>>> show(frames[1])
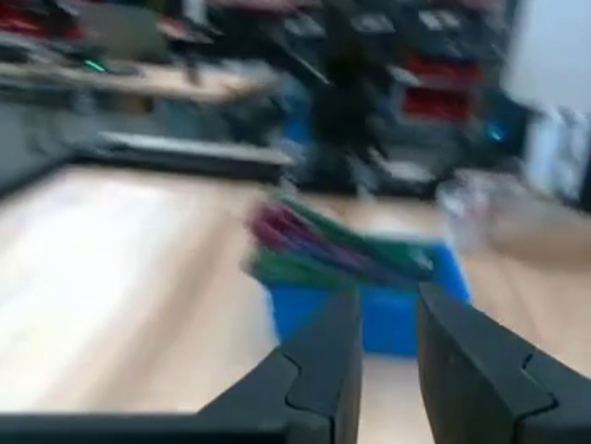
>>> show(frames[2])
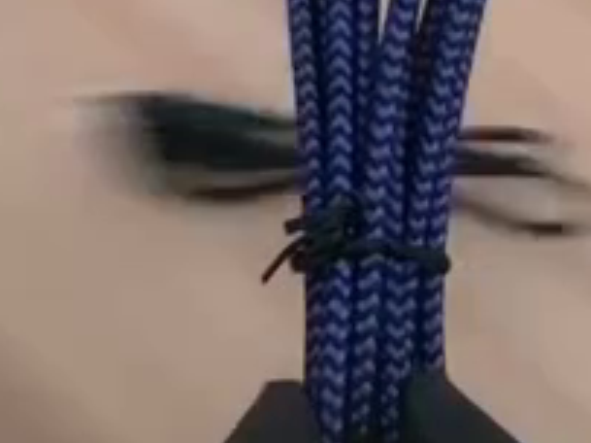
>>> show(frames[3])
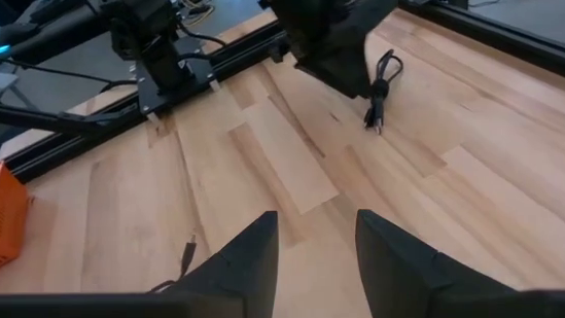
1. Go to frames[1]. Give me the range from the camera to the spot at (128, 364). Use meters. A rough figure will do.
0.39
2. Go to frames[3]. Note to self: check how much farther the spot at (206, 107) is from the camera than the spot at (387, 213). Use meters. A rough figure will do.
0.21
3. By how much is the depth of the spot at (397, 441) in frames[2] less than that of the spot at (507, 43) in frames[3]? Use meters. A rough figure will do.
0.28
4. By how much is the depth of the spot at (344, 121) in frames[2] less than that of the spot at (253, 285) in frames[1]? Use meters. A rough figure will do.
0.40
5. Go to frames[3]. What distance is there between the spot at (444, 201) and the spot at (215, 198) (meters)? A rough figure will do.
0.23
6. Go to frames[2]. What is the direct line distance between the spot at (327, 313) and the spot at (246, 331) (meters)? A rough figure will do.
0.13
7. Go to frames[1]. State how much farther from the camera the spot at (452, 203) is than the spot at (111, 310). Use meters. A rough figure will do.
0.23
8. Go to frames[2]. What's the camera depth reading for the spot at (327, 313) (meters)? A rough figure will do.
0.10
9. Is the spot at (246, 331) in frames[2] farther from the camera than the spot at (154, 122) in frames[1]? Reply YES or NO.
NO.
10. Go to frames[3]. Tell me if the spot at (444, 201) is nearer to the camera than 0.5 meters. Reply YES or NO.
YES.
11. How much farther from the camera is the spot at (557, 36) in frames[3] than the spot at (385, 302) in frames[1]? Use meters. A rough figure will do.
1.24
